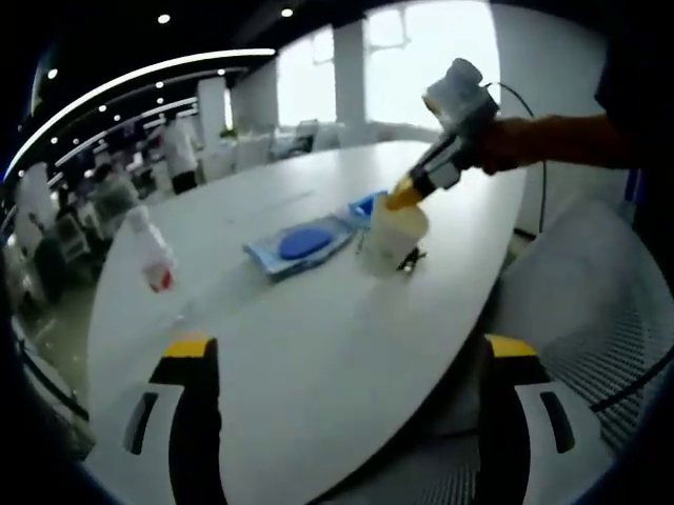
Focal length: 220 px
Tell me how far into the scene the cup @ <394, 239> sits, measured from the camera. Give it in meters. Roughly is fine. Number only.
0.23
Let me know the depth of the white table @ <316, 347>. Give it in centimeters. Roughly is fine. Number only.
24
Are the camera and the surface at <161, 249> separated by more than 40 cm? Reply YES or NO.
NO
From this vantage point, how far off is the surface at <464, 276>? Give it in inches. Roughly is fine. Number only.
13
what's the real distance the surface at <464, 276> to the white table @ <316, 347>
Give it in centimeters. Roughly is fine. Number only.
26
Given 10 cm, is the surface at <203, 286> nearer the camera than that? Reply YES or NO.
NO
